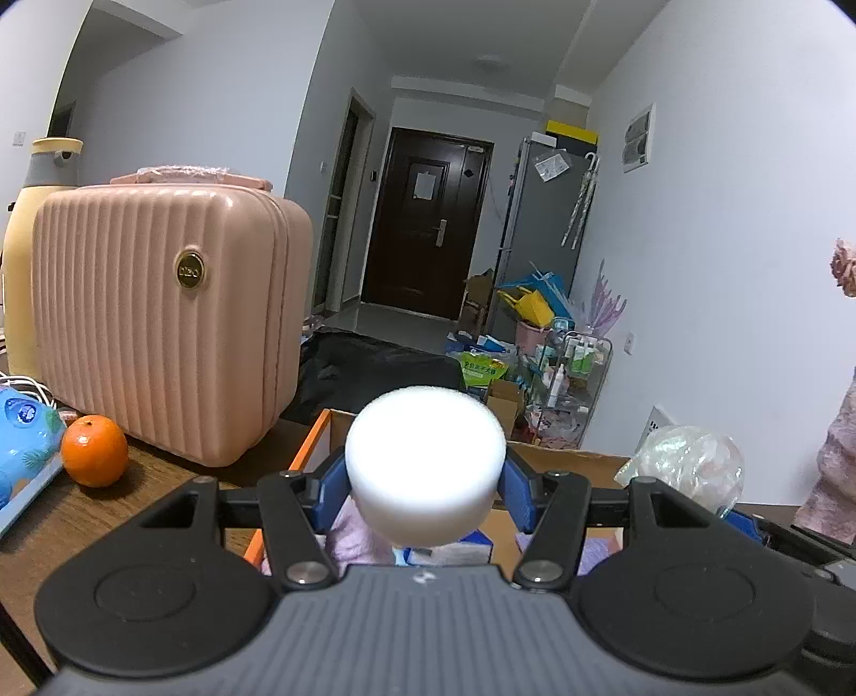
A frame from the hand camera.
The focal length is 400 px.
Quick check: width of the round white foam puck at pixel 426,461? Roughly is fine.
53 millimetres
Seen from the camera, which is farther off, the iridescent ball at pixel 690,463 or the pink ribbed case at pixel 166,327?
the pink ribbed case
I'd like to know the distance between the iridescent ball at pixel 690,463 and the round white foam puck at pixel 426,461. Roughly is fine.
112 millimetres
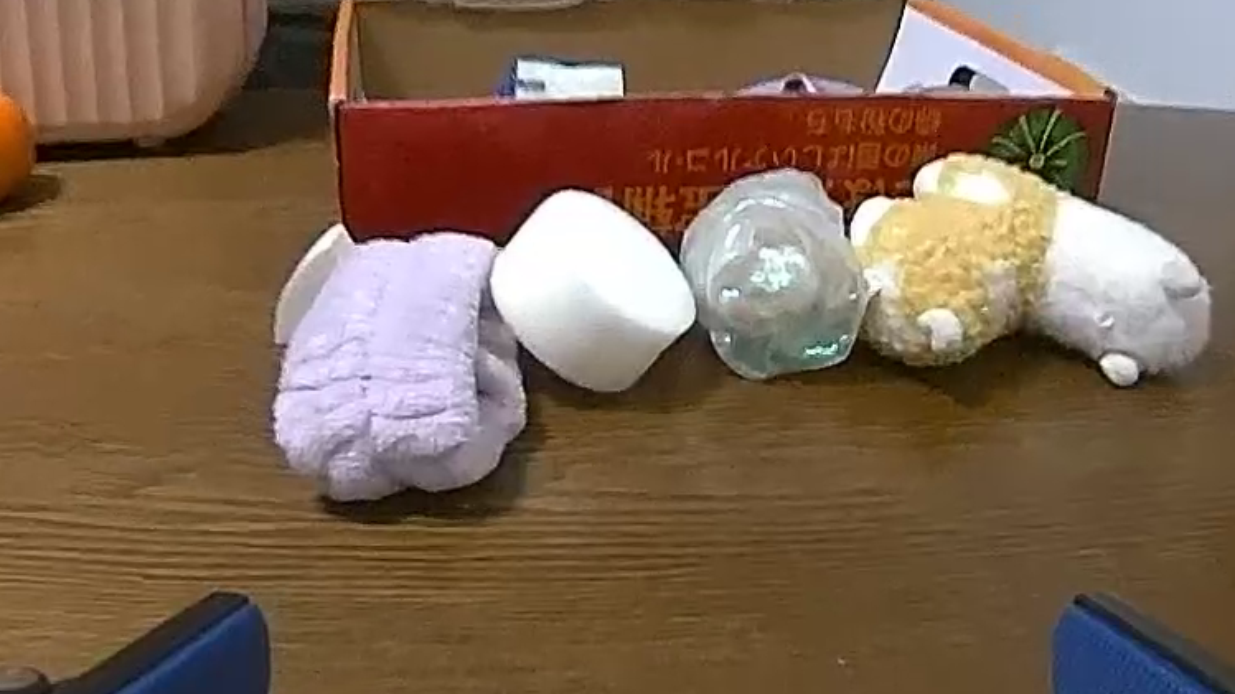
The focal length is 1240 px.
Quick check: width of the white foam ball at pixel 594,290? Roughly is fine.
58 millimetres
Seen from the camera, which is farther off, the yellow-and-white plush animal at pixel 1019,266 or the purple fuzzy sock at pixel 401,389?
the yellow-and-white plush animal
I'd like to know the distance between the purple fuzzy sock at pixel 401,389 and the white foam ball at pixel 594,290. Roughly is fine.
75 millimetres
